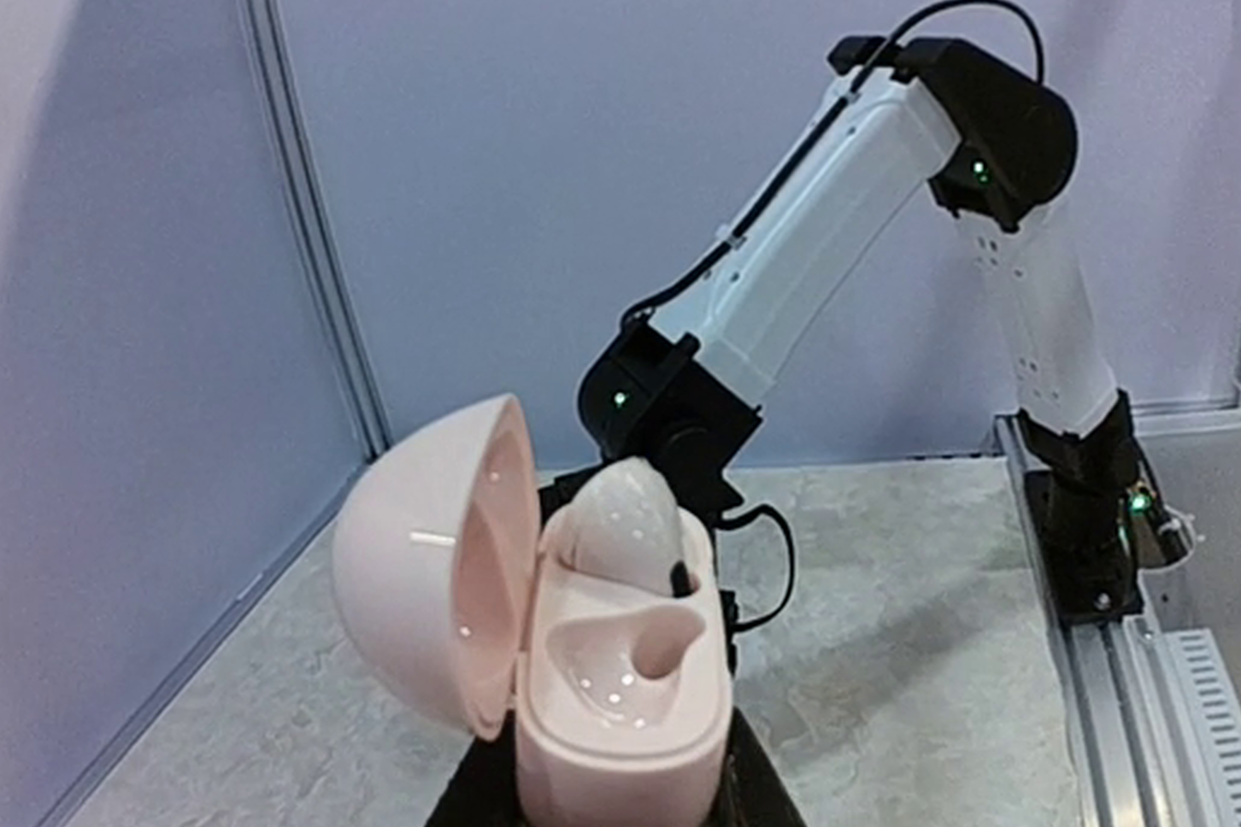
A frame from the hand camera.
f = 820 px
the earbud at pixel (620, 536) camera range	87 mm
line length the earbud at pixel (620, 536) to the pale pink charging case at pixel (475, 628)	21 mm
